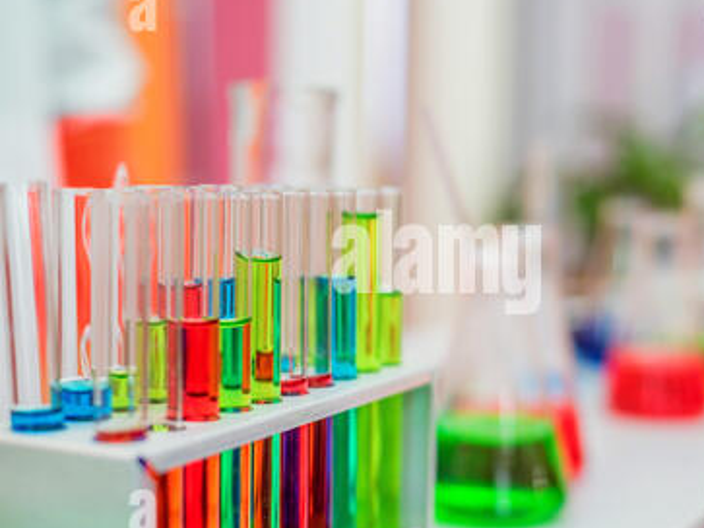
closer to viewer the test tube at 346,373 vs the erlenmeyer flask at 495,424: test tube
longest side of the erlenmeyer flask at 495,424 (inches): 5.0
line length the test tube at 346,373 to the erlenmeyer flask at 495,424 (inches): 5.8
